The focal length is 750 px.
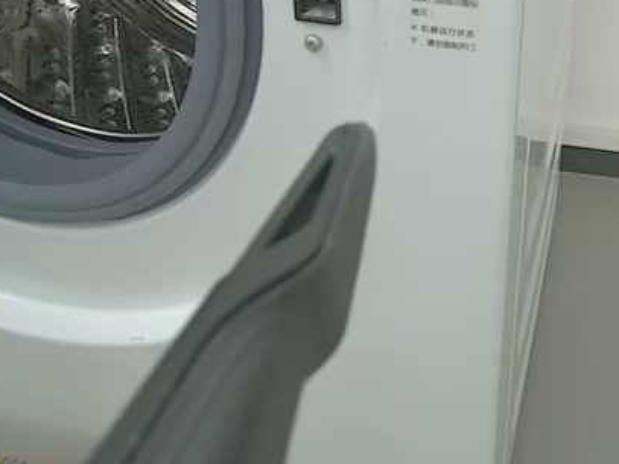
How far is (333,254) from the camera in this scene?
0.094 metres

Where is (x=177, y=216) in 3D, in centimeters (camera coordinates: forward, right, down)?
(48.6, -7.6, -1.1)

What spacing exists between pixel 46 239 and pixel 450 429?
0.285m

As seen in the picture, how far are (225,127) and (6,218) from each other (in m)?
0.189

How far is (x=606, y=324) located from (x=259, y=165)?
0.532 meters

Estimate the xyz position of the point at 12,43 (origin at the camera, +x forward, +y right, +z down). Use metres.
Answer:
(0.661, -0.233, -0.154)

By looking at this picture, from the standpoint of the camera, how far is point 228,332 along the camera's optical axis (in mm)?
85

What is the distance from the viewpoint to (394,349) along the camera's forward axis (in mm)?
459

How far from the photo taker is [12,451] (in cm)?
69.0

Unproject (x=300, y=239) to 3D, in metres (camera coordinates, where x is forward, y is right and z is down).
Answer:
(0.094, -0.001, 0.001)

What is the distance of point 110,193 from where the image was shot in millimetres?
490

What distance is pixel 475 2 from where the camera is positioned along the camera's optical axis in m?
0.303

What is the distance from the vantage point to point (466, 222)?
0.380 meters

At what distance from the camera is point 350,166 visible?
104 mm

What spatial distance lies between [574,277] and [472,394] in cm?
46.7

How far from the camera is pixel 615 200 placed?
38.39 inches

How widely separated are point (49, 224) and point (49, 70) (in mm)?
177
